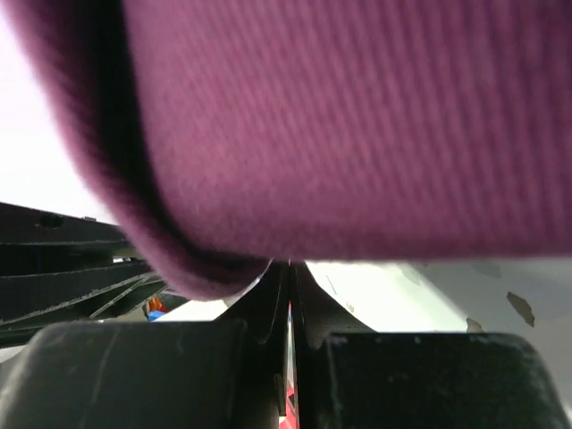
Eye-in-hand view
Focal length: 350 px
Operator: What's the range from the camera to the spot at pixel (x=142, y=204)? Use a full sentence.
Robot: The distance from the camera to the spot at pixel (x=142, y=204) is 8.2 centimetres.
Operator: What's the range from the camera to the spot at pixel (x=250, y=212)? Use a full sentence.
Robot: The distance from the camera to the spot at pixel (x=250, y=212) is 7.1 centimetres.
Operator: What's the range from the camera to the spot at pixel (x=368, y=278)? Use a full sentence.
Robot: The distance from the camera to the spot at pixel (x=368, y=278) is 17.6 centimetres.
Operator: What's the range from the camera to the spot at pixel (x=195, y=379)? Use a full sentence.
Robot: The distance from the camera to the spot at pixel (x=195, y=379) is 3.0 centimetres.
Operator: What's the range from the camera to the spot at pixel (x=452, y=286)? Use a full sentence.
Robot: The distance from the camera to the spot at pixel (x=452, y=286) is 11.8 centimetres.
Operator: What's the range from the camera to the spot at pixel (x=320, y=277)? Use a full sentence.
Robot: The distance from the camera to the spot at pixel (x=320, y=277) is 25.0 centimetres.
